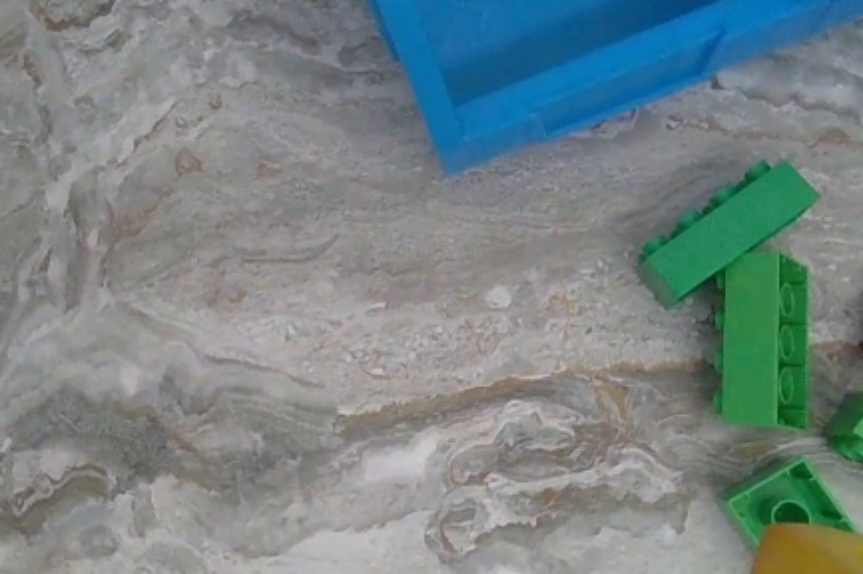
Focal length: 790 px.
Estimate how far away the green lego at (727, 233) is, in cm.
29.0
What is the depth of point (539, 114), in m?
0.301
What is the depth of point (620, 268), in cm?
32.9
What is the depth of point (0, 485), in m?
0.381
